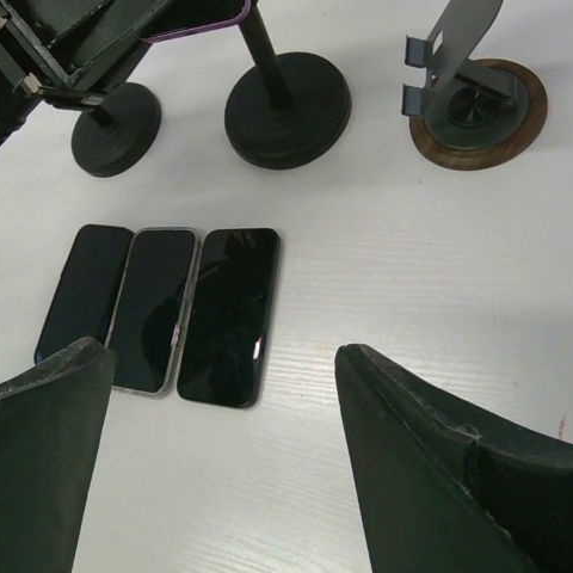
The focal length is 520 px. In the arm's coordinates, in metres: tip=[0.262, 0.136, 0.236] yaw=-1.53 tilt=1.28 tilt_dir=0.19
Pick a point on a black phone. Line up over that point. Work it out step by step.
Black phone: pixel (143, 339)
Spot straight below the gripper: (386, 425)
Error right in the image ≈ -0.196 m
Error up in the image ≈ 0.080 m
Image right, in the arm's axes = (cos(yaw), sin(yaw)) = (cos(-1.53), sin(-1.53)) = (0.041, -0.999)
Image up, in the arm's axes = (-sin(yaw), cos(yaw)) = (0.999, 0.041)
Move = error right × image right + error up × image up = -0.196 × (0.041, -0.999) + 0.080 × (0.999, 0.041) = (0.072, 0.199) m
Target = tip + move = (0.262, 0.136) + (0.072, 0.199) = (0.334, 0.335) m
Distance to move = √(0.072² + 0.199²) = 0.212 m
Lined up before moving (within 0.02 m)? 0.212 ≥ 0.02, so no
